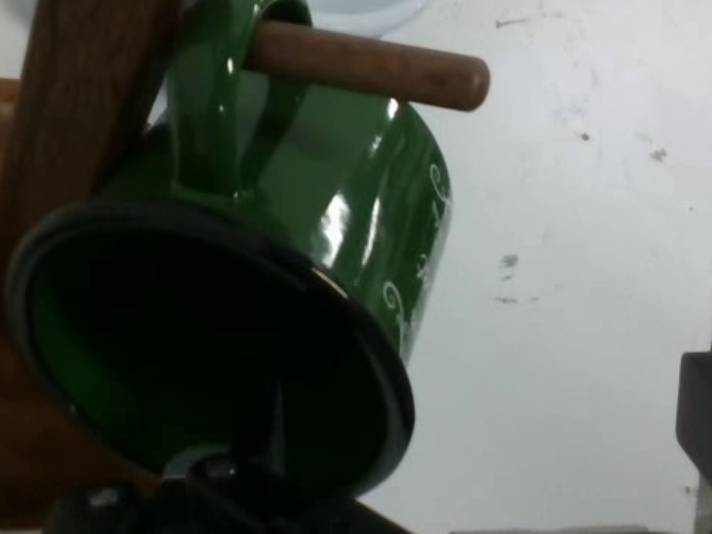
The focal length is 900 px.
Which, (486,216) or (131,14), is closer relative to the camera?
(131,14)

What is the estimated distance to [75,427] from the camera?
25.4cm

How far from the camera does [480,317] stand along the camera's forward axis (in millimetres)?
362

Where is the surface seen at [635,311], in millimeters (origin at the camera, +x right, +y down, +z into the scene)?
(124, 20, 406)

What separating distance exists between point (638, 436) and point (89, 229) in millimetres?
272

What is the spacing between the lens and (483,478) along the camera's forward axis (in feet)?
1.07

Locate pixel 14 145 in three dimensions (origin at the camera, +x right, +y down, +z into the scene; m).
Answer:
(-0.076, -0.027, 0.200)

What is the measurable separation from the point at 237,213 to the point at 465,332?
203mm

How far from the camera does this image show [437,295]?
0.36m

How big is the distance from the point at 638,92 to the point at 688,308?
130 millimetres

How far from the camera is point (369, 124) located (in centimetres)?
19.9

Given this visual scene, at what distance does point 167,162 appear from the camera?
177mm

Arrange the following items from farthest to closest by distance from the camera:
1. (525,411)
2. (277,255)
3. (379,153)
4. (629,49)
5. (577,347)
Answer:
1. (629,49)
2. (577,347)
3. (525,411)
4. (379,153)
5. (277,255)

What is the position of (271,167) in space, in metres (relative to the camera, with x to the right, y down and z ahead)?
(-0.017, -0.020, 0.178)

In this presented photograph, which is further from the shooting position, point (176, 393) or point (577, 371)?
point (577, 371)

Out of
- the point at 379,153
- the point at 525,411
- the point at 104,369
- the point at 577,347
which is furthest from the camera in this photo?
the point at 577,347

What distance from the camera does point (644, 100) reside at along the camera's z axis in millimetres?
488

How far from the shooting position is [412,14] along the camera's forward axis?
0.32 m

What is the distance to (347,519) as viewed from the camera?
11.7 centimetres

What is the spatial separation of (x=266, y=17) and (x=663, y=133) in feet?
1.16

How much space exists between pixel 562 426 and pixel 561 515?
0.04 meters

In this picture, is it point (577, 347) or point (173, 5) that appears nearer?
point (173, 5)

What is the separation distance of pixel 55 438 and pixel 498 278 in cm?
19.6
